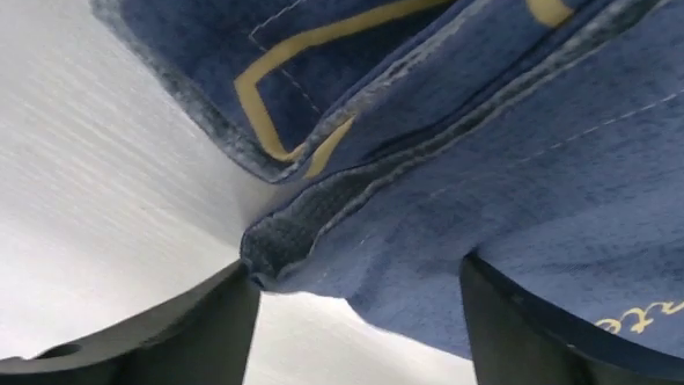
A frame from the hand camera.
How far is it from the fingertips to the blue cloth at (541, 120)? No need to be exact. That's about 3 inches.
